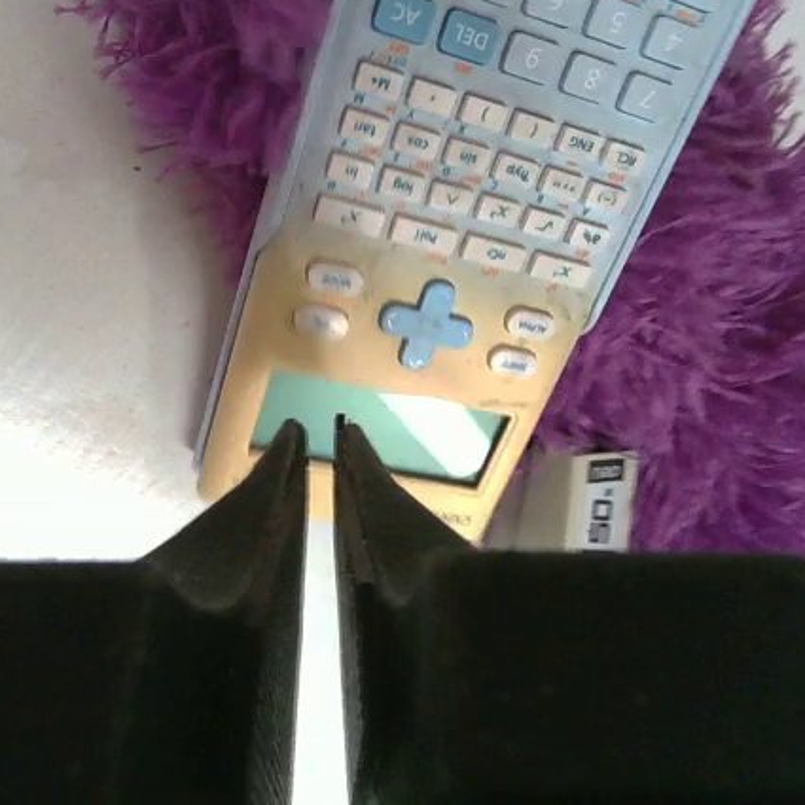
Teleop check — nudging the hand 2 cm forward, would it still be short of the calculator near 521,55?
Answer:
Yep
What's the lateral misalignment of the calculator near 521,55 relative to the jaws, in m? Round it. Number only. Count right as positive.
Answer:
+0.04
